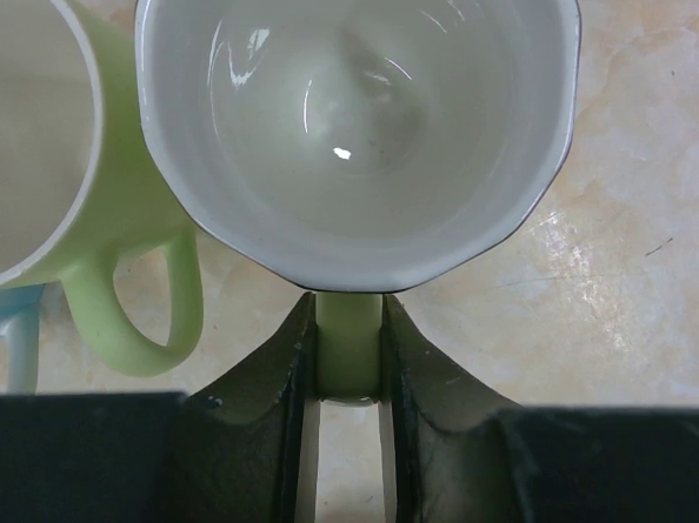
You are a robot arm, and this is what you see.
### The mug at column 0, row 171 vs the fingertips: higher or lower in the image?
The mug at column 0, row 171 is higher in the image.

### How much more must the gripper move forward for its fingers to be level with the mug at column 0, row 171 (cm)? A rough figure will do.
I'd say 4 cm.

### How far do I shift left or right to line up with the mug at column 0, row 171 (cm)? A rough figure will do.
Around 12 cm left.

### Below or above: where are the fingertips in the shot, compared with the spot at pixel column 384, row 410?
The fingertips appear above the spot at pixel column 384, row 410 in the shot.

